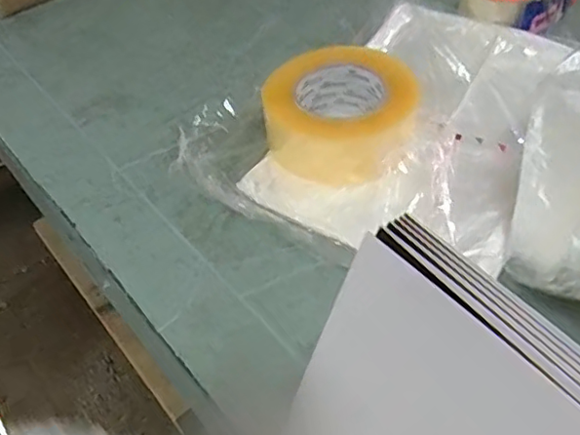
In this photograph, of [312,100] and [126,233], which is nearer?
[126,233]

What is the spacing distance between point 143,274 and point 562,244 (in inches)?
12.16

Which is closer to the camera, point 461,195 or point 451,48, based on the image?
point 461,195

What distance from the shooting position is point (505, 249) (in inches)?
18.03

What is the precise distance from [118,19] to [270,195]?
359 millimetres

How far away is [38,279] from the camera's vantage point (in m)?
1.516

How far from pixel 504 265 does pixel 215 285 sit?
219 mm

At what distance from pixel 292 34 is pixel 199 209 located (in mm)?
281

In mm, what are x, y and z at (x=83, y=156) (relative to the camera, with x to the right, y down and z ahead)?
(-204, -60, 581)

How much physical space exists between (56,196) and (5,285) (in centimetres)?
115.2

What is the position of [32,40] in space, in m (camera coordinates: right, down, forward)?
(-0.317, -0.218, 0.722)

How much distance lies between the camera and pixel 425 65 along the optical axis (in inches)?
23.95

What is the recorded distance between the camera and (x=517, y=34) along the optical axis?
24.98 inches

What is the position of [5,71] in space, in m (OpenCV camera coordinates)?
(-0.327, -0.167, 0.672)

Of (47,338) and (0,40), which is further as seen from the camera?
(47,338)

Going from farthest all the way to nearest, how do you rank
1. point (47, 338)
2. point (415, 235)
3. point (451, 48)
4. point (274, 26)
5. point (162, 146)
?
point (47, 338) > point (274, 26) > point (451, 48) > point (162, 146) > point (415, 235)

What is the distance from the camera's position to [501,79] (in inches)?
23.58

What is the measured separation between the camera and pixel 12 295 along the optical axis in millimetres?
1527

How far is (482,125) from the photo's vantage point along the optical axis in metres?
0.555

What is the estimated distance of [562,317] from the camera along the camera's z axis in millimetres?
426

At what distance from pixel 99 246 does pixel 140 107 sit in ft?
0.589

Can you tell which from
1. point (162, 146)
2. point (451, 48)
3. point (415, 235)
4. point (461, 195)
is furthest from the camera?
point (451, 48)

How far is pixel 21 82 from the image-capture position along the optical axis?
67.1 centimetres
